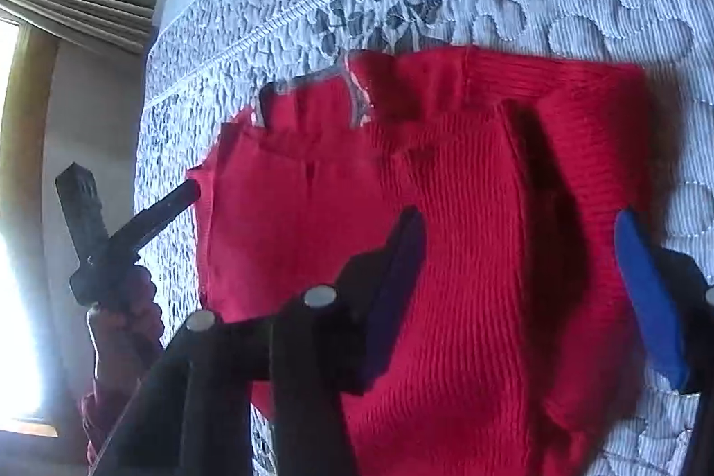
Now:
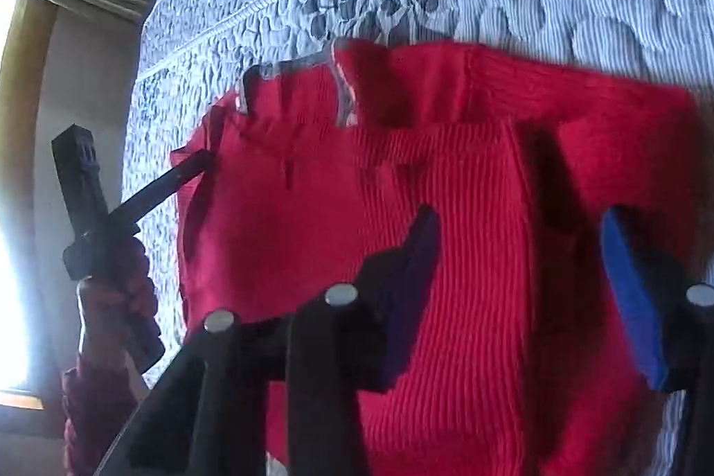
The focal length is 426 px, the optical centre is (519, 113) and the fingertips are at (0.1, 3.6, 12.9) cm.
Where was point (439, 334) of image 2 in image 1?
[448, 295]
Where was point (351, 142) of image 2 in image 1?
[366, 139]
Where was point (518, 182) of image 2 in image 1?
[510, 154]
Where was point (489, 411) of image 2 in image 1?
[495, 359]
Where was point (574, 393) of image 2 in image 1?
[569, 332]
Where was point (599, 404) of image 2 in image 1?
[592, 339]
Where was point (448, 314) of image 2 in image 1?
[456, 276]
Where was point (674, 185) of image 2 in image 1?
[631, 139]
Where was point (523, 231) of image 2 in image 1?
[516, 195]
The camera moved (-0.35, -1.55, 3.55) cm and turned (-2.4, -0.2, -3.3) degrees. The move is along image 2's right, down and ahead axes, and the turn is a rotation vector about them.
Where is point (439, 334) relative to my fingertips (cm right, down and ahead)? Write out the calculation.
Match in image 1: (448, 295)
Lens distortion: too large to triangulate
Depth by eye ≈ 14.1 cm
Right of the camera ≈ -3.0 cm
Down from the camera ≈ 8.2 cm
Offset = (right, down, depth) - fingertips = (-3.0, 8.2, 14.1) - (0.1, 3.6, 12.9) = (-3.1, 4.6, 1.2) cm
Is that point where the fingertips would close? no
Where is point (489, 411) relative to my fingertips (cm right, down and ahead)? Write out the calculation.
Match in image 1: (495, 359)
Lens distortion: too large to triangulate
Depth by eye ≈ 12.3 cm
Right of the camera ≈ -1.0 cm
Down from the camera ≈ 10.5 cm
Offset = (right, down, depth) - fingertips = (-1.0, 10.5, 12.3) - (0.1, 3.6, 12.9) = (-1.1, 6.9, -0.6) cm
Is that point where the fingertips would close? no
